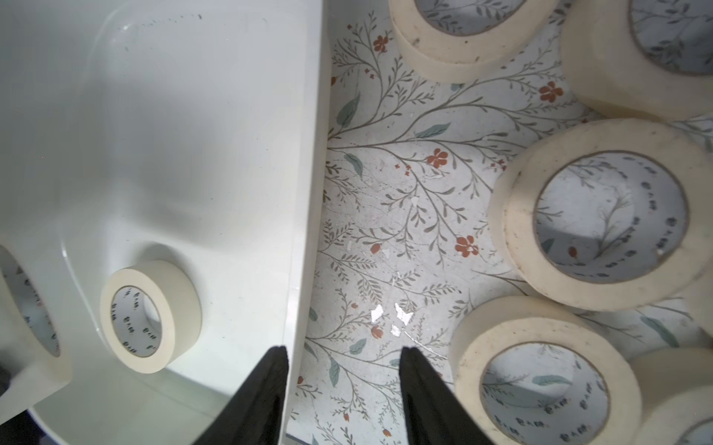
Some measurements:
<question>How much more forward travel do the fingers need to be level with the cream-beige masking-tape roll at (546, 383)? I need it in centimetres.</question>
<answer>Around 7.3 centimetres</answer>
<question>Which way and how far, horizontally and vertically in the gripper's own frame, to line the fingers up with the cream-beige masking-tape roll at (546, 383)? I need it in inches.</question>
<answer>Right: 6.8 inches, down: 5.1 inches</answer>
